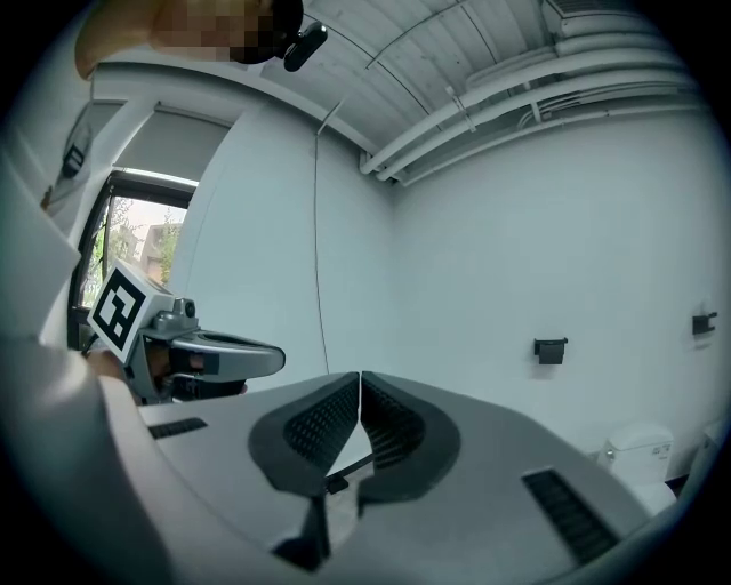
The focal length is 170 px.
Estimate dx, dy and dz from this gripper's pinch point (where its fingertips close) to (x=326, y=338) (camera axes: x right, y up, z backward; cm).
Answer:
(-23.6, -25.3, -94.5)

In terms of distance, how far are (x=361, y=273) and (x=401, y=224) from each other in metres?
0.73

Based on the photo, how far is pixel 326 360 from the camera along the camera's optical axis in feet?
3.38

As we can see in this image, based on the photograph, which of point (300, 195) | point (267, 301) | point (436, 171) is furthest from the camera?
point (436, 171)

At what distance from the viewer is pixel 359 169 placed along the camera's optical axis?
1.45 m

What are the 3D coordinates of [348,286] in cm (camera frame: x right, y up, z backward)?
(-11.2, 2.9, -121.9)

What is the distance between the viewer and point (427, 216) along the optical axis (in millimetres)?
1405

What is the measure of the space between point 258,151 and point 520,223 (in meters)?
1.78

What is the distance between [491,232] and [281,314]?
56.51 inches

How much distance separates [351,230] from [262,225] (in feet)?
2.14

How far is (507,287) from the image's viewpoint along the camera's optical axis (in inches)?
35.07

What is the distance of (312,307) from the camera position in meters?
1.02

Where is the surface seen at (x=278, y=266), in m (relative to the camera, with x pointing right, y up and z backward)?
(-0.490, 0.133, -0.914)

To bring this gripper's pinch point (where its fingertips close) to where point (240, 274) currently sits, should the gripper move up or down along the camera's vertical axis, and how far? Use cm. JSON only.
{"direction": "up", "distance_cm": 13.3}

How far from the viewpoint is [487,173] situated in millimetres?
1009

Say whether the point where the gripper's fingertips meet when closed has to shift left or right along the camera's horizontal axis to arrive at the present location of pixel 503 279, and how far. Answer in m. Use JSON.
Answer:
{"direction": "right", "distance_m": 0.883}

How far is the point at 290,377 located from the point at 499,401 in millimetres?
1280

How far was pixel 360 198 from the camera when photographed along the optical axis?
1.41m

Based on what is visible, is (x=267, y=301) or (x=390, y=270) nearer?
(x=267, y=301)

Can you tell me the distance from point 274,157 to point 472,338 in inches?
71.97

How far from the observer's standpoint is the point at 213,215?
2.278ft

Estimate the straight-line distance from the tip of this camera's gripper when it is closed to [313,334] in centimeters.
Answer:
97.0

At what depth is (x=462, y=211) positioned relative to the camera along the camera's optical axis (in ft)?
3.84

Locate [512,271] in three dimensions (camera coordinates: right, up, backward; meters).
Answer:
(0.918, 0.118, -0.878)

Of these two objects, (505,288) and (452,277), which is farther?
(452,277)

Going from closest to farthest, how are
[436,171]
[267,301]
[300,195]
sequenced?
[267,301] < [300,195] < [436,171]
